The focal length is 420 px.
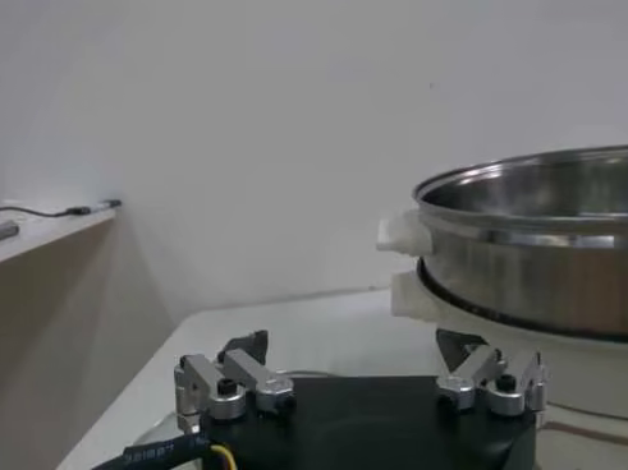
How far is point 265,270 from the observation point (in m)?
0.74

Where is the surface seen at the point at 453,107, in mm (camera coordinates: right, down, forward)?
(213, -194, 634)

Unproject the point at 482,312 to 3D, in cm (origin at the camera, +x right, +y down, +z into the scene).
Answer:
(11.4, 5.2, 27.8)

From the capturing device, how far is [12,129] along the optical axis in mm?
716

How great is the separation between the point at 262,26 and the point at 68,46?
31.1 cm

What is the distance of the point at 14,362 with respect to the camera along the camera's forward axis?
83.1 centimetres

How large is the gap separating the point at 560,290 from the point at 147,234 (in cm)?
66.4

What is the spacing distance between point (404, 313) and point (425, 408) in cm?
19.6

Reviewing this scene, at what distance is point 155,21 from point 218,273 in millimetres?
413

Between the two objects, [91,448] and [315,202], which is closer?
[91,448]

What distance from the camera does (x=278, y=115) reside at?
26.21 inches

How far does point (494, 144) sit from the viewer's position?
0.64m

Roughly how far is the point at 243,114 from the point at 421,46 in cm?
28.9

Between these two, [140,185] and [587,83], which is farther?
[140,185]

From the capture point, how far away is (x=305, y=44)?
2.077 ft

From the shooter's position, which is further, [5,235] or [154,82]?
[154,82]

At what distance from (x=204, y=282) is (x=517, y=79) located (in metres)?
0.61

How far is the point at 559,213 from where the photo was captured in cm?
44.1

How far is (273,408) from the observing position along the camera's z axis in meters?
0.16

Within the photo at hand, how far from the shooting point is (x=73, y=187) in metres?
0.73

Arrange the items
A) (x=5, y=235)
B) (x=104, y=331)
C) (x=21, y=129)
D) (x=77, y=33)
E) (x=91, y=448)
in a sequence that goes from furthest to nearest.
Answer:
(x=104, y=331)
(x=21, y=129)
(x=77, y=33)
(x=5, y=235)
(x=91, y=448)

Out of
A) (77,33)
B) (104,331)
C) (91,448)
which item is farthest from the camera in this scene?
(104,331)

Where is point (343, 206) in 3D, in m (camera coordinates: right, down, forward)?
(0.049, -0.047, 0.694)
